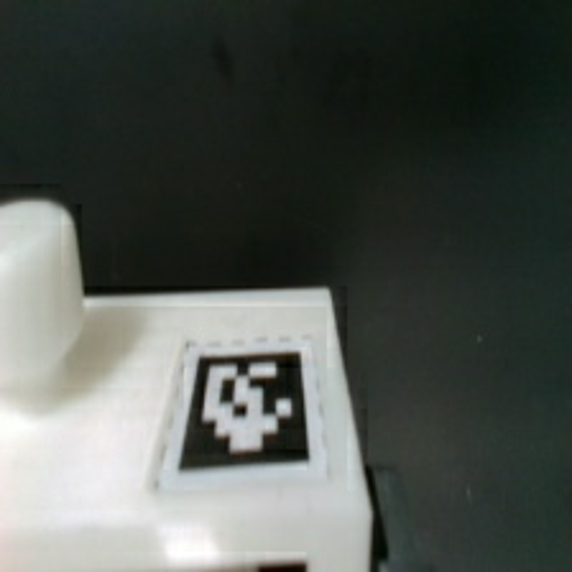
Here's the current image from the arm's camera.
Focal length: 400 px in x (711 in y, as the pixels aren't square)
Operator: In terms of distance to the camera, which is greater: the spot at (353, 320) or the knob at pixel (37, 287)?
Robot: spot at (353, 320)
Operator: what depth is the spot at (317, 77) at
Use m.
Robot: 0.104
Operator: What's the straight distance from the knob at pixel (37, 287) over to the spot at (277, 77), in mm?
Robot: 61
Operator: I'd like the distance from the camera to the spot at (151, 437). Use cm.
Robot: 6.4
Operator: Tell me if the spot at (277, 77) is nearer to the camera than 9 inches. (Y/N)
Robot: Y
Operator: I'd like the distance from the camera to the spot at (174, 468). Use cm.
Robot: 6.1
